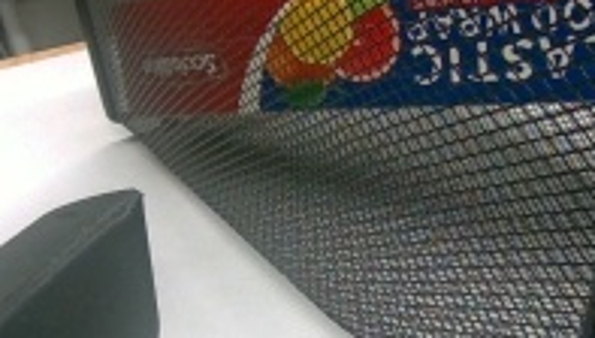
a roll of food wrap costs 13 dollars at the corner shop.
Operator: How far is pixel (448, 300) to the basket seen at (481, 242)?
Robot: around 25mm
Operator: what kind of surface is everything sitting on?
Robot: it's all on a plain white surface, like a tabletop.
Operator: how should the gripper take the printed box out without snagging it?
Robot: grip it gently so the box doesn't get crushed, and lift it clear of the mesh sides before moving away.
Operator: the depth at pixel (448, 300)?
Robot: around 160mm
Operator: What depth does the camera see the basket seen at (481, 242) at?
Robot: around 142mm
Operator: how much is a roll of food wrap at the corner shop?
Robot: it costs 13 dollars.
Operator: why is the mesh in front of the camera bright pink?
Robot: it isn't pink, the mesh is dark, more of a black or grey.
